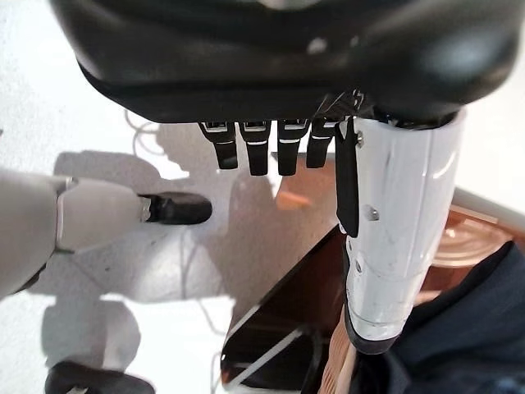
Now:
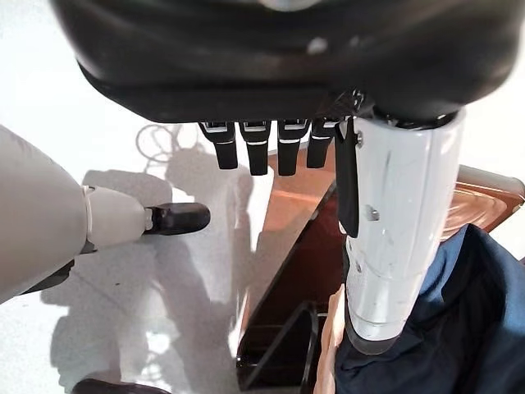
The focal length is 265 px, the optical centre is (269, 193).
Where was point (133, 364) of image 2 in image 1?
[116, 351]
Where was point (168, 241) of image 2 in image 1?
[165, 231]
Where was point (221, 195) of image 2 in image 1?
[225, 190]
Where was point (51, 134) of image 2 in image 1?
[52, 102]
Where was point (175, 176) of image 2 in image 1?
[180, 163]
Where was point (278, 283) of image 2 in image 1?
[277, 295]
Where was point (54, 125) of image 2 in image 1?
[56, 93]
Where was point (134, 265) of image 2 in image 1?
[127, 251]
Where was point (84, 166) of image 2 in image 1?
[85, 141]
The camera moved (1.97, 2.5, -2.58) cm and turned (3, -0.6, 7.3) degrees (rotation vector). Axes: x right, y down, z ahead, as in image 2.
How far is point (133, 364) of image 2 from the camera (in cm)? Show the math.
In image 1: (116, 351)
Lens distortion: small
With the camera's turn undone = (116, 351) rotated by (-3, 0.6, -7.3) degrees = (137, 388)
Disparity in y = 388 - 364 = 24 px
Pixels from centre = 388 - 193 = 195 px
Depth = (focal length * move down - pixels from centre * move ahead) / disparity = (265 * 2.5 - 195 * (-2.58)) / 24 = (662.5 - (-503.1)) / 24 = 1165.6 / 24 = 48.6 cm
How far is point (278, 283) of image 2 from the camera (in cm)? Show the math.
In image 1: (277, 295)
Lens distortion: small
With the camera's turn undone = (277, 295) rotated by (-3, 0.6, -7.3) degrees = (294, 309)
Disparity in y = 309 - 283 = 26 px
Pixels from centre = 309 - 193 = 116 px
Depth = (focal length * move down - pixels from centre * move ahead) / disparity = (265 * 2.5 - 116 * (-2.58)) / 26 = (662.5 - (-299.28)) / 26 = 961.78 / 26 = 37.0 cm
